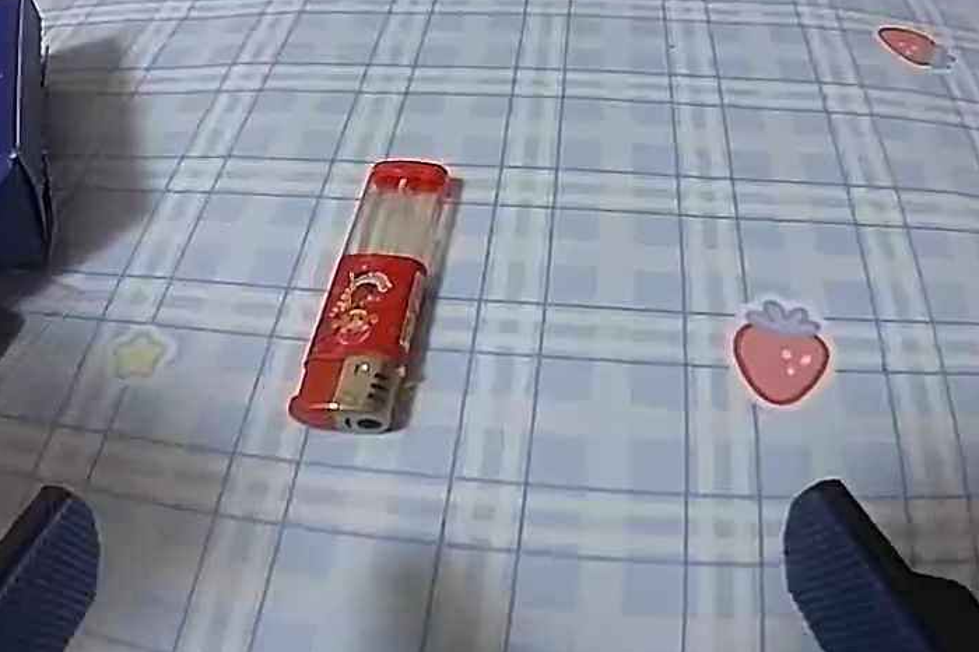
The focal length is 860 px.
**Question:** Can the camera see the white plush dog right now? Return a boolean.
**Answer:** false

**Question:** Looking at the lighter, how wide is it in m? Leave out the unit. Don't guess: give "null" if it isn't shown.
**Answer:** 0.023

